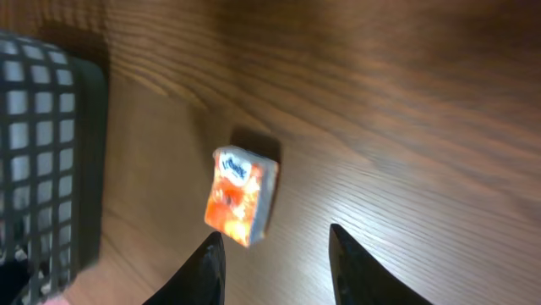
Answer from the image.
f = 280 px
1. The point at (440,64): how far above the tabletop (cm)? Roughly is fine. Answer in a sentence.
Its height is 0 centimeters.
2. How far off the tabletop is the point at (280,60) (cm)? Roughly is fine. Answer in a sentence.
Its height is 0 centimeters.
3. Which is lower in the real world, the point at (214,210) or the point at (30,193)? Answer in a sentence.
It's the point at (214,210).
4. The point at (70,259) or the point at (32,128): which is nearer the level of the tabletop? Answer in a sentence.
The point at (70,259) is lower.
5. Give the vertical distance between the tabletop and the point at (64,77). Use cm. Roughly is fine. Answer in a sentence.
It's 5 centimeters up.
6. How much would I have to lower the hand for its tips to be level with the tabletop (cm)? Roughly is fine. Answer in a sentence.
The drop is 13 centimeters.
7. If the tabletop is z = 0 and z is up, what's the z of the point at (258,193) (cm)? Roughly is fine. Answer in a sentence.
It's 3 centimeters up.
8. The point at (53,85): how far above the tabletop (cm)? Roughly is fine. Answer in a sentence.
It's 6 centimeters up.
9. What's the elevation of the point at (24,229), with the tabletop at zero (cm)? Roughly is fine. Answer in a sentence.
It's 9 centimeters up.
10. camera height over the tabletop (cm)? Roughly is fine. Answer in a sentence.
The camera is at 20 centimeters.
